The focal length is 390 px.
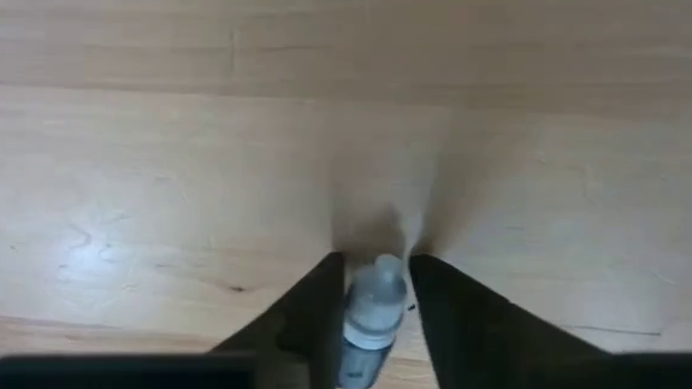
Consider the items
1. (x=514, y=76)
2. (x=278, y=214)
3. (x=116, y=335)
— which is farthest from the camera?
(x=116, y=335)

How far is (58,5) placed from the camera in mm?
67

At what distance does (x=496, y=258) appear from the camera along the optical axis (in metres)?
0.09

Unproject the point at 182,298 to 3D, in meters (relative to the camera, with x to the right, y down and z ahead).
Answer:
(-0.046, 0.029, 0.108)

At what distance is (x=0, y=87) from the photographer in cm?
7.7

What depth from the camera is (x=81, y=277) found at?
108 mm

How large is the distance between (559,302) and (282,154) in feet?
0.25

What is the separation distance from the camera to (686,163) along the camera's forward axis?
0.07 metres

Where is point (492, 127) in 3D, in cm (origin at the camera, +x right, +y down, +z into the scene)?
(2.8, -1.3, 7.3)

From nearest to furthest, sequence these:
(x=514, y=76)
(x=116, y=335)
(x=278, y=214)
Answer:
(x=514, y=76) < (x=278, y=214) < (x=116, y=335)

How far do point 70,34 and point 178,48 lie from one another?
1.9 centimetres

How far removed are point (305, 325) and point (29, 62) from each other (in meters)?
0.07

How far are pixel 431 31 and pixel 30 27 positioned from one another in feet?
0.23

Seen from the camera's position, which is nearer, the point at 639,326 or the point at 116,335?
the point at 639,326

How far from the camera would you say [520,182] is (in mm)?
79

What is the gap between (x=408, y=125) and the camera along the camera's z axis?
7.4cm

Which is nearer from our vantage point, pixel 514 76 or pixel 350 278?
pixel 514 76

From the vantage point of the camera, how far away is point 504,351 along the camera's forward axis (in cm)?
6.0

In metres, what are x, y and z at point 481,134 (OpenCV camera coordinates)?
(0.026, -0.011, 0.073)

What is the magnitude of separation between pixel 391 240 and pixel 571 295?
0.05 m

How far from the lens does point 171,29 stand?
0.224 feet

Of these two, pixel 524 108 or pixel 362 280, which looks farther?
pixel 362 280

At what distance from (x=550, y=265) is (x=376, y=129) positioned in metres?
0.05
